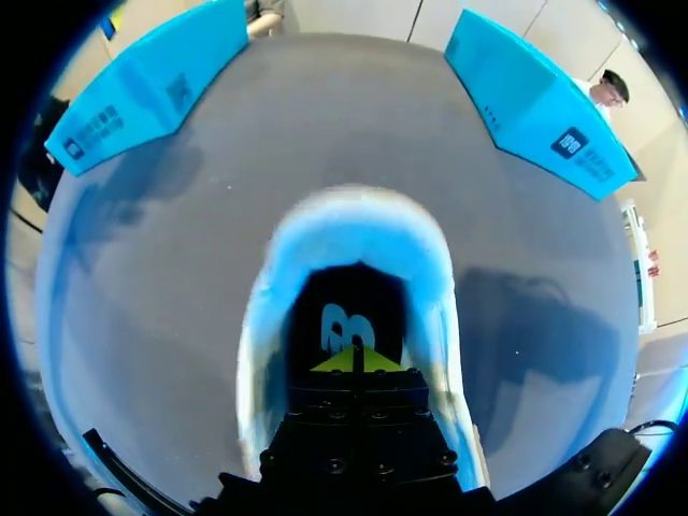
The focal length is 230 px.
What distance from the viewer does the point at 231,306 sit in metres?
0.146

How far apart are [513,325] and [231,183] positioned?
288 millimetres

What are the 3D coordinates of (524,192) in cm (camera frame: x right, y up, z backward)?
(20.3, 8.8, -21.6)

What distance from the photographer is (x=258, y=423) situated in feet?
0.206

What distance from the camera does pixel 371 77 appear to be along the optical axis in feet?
0.755

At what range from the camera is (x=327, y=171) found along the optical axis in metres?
0.182

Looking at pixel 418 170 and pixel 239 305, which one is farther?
pixel 418 170

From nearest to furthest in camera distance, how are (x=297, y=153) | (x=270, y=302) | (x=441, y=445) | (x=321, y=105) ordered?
(x=441, y=445)
(x=270, y=302)
(x=297, y=153)
(x=321, y=105)

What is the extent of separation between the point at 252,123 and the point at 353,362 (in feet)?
0.796

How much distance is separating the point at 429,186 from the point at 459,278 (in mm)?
87

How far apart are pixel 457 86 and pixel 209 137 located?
0.367 metres

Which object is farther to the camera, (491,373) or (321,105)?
(321,105)

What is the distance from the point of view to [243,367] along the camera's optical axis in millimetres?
64

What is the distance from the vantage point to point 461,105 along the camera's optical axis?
242 mm

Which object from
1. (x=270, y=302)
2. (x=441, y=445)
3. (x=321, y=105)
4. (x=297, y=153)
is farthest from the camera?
(x=321, y=105)

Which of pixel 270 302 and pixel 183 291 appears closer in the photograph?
pixel 270 302

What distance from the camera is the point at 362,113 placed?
0.677 feet

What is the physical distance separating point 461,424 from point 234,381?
15.0 centimetres

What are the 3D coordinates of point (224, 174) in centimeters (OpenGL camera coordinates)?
(-12.4, 8.2, -16.9)

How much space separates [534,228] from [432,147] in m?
0.151

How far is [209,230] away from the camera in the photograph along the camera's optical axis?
156 millimetres

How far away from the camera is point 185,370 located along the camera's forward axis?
12.7 cm

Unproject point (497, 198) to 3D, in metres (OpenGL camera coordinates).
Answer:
(0.147, 0.071, -0.204)
